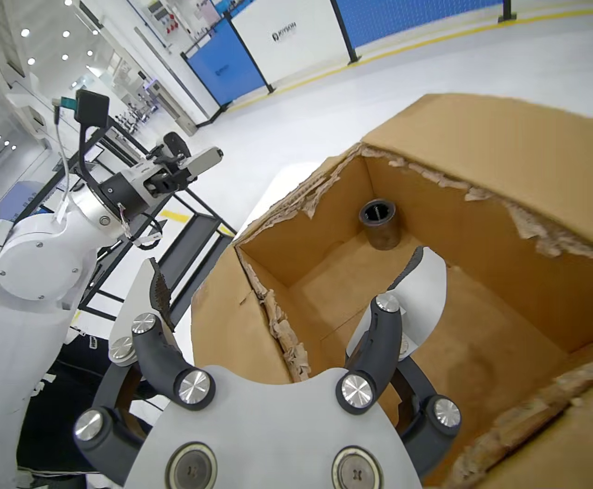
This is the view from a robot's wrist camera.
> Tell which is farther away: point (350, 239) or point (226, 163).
point (226, 163)
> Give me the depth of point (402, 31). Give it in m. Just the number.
2.03
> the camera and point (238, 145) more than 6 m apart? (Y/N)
N.
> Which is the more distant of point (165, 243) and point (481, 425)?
point (165, 243)
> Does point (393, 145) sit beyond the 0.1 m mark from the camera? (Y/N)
Y.
